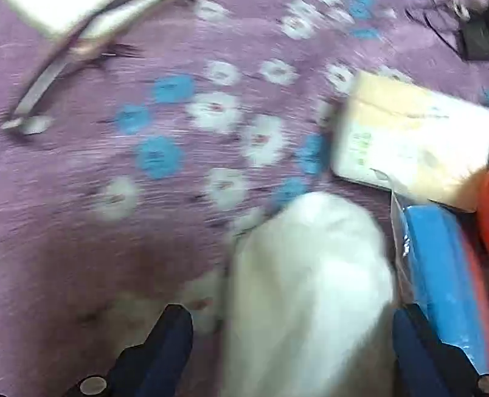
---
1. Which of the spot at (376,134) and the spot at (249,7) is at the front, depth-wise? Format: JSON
{"answer": "spot at (376,134)"}
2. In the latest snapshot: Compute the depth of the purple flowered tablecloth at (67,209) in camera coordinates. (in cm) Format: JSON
{"answer_cm": 14.3}
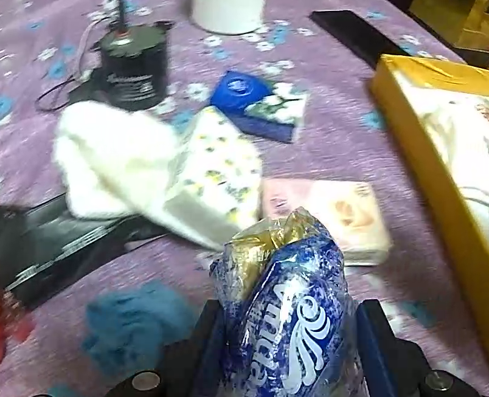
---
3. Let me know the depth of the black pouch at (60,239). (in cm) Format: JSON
{"answer_cm": 18.4}
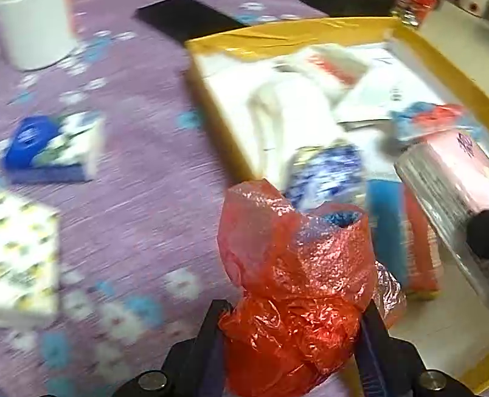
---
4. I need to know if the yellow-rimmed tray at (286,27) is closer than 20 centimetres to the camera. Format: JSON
{"answer": false}
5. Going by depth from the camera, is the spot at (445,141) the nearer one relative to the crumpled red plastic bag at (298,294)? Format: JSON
{"answer": false}
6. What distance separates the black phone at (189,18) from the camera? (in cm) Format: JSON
{"answer_cm": 39.8}
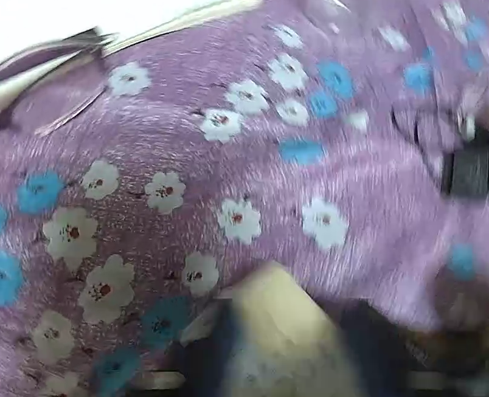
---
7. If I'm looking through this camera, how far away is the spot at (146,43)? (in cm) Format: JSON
{"answer_cm": 20.0}
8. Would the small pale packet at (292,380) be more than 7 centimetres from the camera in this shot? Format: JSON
{"answer": true}
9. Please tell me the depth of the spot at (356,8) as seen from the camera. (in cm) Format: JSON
{"answer_cm": 26.6}
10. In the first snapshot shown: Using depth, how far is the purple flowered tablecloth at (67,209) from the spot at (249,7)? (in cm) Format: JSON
{"answer_cm": 16.7}
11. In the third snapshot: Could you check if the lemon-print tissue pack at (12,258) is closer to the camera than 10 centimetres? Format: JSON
{"answer": false}
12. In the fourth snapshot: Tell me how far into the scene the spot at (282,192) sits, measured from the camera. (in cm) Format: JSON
{"answer_cm": 17.0}
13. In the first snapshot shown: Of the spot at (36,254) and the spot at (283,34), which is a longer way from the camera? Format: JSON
{"answer": "spot at (283,34)"}
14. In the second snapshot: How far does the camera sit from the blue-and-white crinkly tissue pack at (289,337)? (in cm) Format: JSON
{"answer_cm": 9.7}
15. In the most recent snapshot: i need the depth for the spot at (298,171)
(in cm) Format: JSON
{"answer_cm": 17.7}
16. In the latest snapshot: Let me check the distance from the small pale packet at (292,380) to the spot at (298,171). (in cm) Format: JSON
{"answer_cm": 10.2}
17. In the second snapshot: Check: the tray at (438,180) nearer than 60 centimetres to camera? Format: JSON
{"answer": true}
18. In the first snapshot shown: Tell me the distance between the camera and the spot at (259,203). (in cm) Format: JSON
{"answer_cm": 15.4}
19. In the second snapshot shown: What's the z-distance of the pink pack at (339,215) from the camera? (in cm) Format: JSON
{"answer_cm": 22.4}
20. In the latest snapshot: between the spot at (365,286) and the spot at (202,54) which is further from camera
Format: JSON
{"answer": "spot at (202,54)"}
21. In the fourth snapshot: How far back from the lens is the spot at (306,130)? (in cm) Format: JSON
{"answer_cm": 19.1}
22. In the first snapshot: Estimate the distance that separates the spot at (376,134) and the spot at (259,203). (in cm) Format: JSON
{"answer_cm": 5.7}
